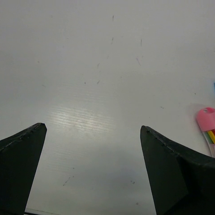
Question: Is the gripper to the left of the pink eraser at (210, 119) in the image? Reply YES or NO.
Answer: YES

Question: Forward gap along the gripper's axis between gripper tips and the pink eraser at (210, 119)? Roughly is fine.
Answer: 0.11 m

